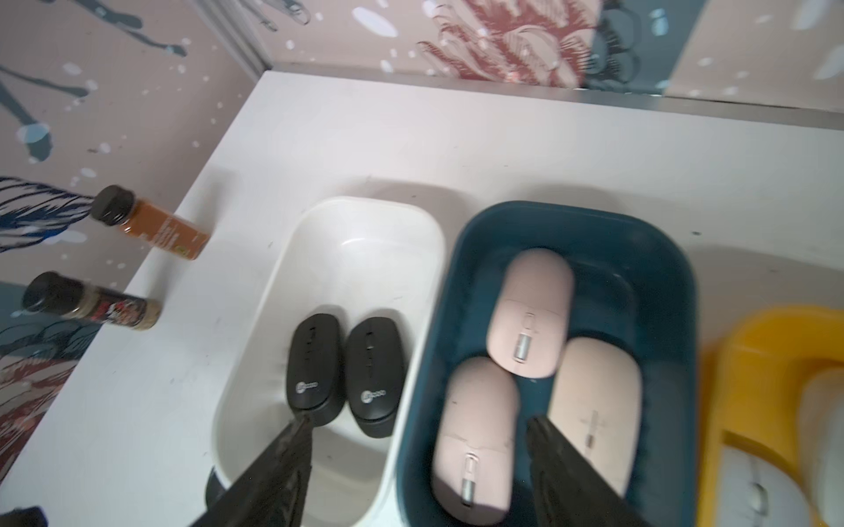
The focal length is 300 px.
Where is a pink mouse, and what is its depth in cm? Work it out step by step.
Location: (529, 324)
Opposite edges: (516, 374), (548, 250)
Apparent size = sqrt((548 - 516)**2 + (374 - 250)**2) = 128 px
Physical size ~ 10.4 cm
Depth = focal length * physical size / apparent size = 300 * 10.4 / 128 = 24.4 cm
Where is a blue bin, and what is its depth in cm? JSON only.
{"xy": [634, 290], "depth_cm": 24.9}
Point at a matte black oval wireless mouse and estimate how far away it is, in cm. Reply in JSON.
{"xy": [314, 363], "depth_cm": 28.1}
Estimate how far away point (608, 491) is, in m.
0.064
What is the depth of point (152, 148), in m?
0.462
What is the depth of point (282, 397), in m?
0.308
